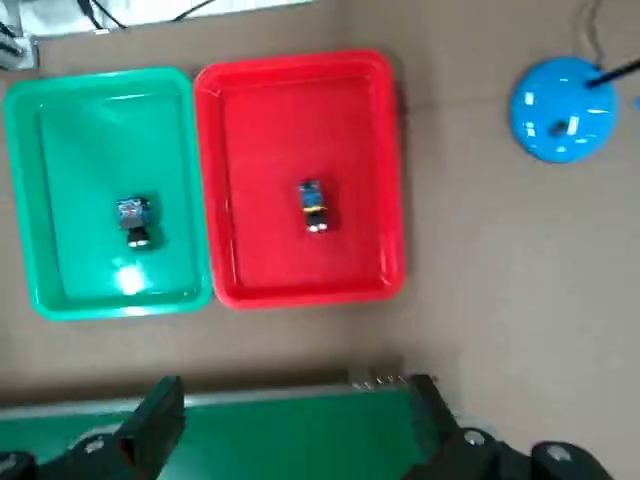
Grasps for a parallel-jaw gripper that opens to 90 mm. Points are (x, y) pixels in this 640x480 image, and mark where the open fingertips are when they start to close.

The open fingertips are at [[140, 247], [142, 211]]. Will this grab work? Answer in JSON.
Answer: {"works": false, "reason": "finger_hits_object"}

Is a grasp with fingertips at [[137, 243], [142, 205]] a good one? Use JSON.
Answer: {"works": false, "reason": "too_narrow"}

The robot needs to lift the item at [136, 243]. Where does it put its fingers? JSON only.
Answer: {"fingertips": [[119, 234], [164, 221]]}

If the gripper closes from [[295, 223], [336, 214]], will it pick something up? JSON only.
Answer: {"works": true}

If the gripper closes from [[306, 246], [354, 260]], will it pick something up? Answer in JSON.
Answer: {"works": false, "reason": "misses"}

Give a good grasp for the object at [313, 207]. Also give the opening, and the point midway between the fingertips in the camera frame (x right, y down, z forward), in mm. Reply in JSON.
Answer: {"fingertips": [[297, 210], [331, 204]], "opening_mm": 48, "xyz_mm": [-10, -48, 538]}

